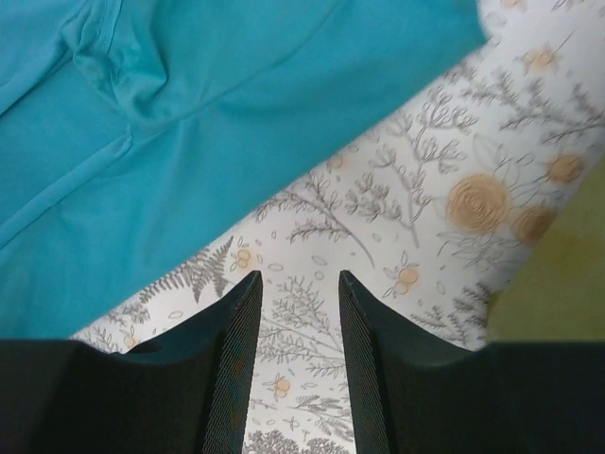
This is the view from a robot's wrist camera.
Prompt: Assuming x increases rightward, does the patterned table cover at (433, 207) have a larger x-coordinate than the image's centre pixel?
Response: yes

Prompt: Suppose the planner mirrors the frame horizontally. Which side, left or right, holds the teal cloth at (158, 117)?
Response: right

